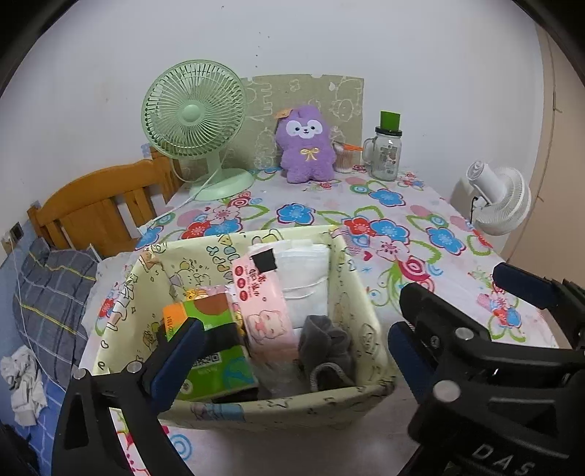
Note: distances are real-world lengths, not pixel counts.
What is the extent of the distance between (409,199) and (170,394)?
0.542 meters

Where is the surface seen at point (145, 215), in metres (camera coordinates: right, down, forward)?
(-0.517, -0.140, 0.647)

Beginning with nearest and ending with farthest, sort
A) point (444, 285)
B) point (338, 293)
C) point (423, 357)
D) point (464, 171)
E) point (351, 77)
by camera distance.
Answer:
point (423, 357)
point (338, 293)
point (444, 285)
point (351, 77)
point (464, 171)

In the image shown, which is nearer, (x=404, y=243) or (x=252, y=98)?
(x=404, y=243)

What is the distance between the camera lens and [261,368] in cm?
17.7

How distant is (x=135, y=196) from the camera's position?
595mm

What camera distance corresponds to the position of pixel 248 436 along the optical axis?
5.80 inches

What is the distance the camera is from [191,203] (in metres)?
0.487

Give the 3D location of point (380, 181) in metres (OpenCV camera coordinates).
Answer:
(0.228, -0.199, 0.546)

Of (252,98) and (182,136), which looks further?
(252,98)

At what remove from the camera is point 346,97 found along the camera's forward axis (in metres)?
0.519

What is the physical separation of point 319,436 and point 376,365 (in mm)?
100

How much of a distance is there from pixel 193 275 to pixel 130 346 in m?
0.102

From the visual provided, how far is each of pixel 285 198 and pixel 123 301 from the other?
15.30 inches

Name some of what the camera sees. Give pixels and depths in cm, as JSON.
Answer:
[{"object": "orange lid", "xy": [351, 148], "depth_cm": 52.0}, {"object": "green tissue pack", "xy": [215, 370], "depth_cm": 12.4}, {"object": "patterned board", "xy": [344, 95], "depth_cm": 51.5}, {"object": "pink packet", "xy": [264, 311], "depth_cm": 17.5}, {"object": "desk", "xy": [413, 234], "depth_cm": 36.1}, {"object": "purple plush toy", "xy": [308, 143], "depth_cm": 49.7}]

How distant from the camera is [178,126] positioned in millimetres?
336

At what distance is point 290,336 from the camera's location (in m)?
0.169

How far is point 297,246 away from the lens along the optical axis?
196 mm
